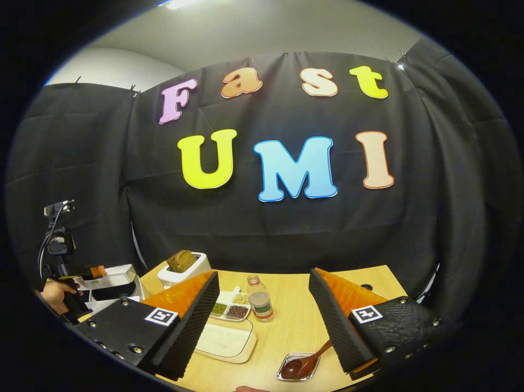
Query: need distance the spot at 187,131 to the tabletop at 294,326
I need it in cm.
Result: 109.9 centimetres
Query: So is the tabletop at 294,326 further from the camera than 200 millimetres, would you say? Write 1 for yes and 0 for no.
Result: 1
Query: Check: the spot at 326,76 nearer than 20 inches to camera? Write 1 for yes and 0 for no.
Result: 0
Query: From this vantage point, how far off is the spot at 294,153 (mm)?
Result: 800 millimetres
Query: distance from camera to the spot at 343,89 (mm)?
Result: 716 millimetres
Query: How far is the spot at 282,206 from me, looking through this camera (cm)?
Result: 82.6 centimetres
